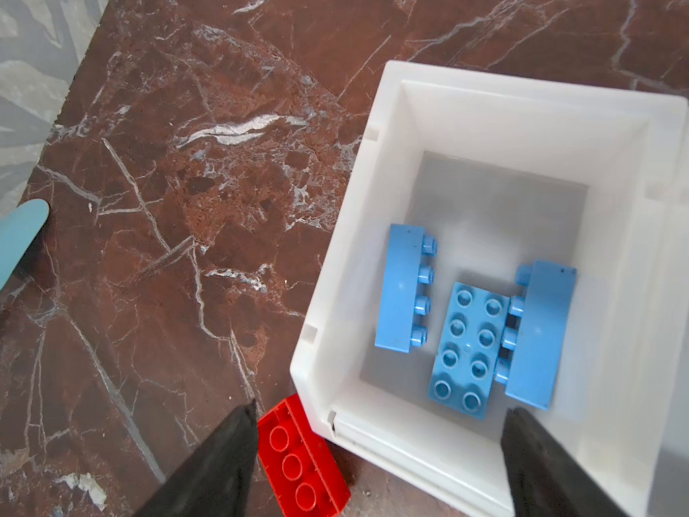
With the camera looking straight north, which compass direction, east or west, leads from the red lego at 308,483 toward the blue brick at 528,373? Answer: east
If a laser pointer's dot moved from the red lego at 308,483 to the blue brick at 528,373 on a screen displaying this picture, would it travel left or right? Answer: right
